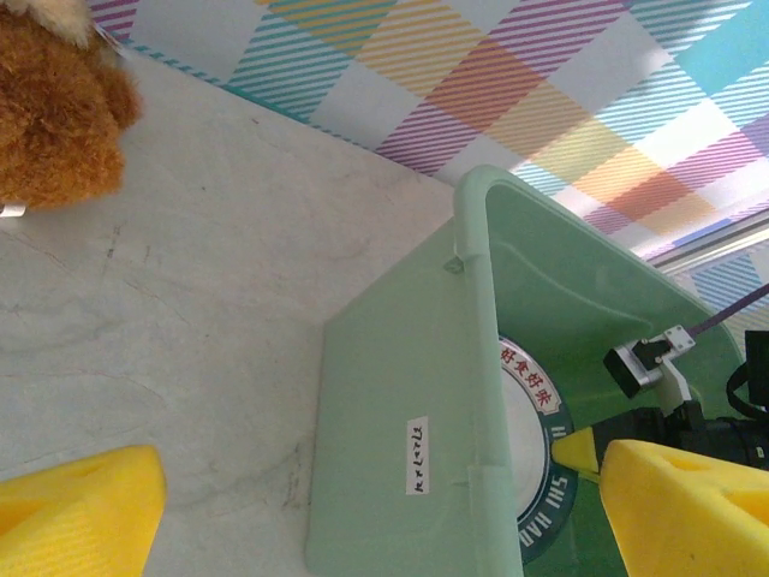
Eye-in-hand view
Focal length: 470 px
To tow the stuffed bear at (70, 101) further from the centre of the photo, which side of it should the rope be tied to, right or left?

left

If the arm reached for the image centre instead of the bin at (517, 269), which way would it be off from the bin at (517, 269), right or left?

left

